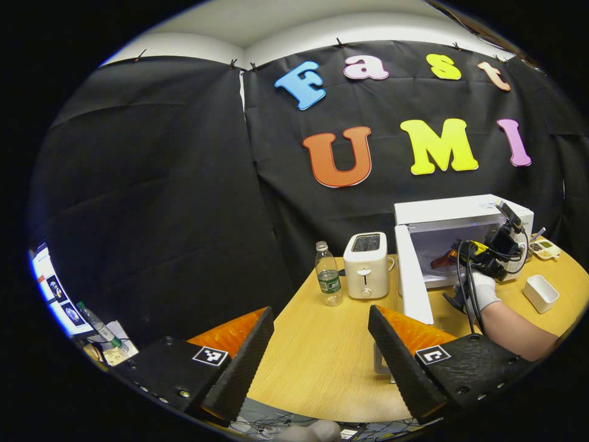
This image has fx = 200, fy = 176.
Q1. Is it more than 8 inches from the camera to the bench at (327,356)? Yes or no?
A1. yes

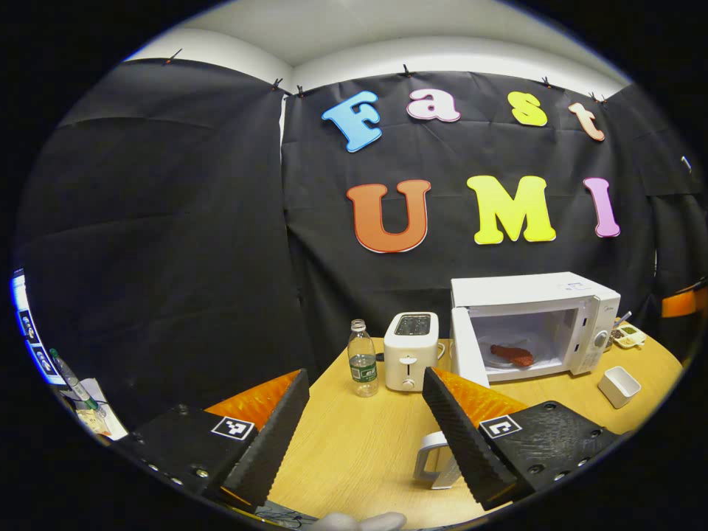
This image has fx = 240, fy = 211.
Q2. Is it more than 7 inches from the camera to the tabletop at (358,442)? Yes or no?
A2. yes

